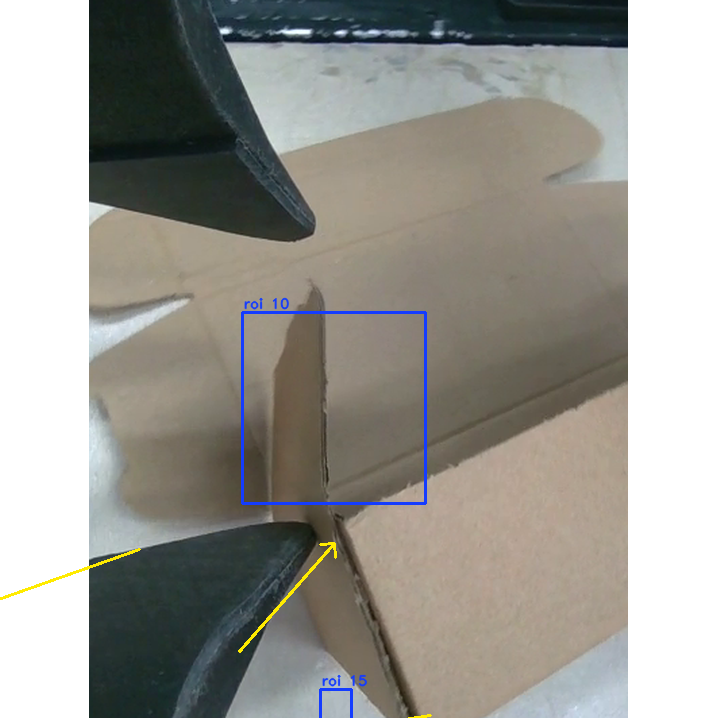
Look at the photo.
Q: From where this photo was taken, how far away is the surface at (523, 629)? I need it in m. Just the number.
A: 0.119
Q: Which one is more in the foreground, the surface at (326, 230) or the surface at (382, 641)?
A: surface at (382, 641)
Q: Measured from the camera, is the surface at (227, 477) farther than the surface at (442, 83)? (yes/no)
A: No
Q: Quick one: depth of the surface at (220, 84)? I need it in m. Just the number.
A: 0.088
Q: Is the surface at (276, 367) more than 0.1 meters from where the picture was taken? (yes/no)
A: Yes
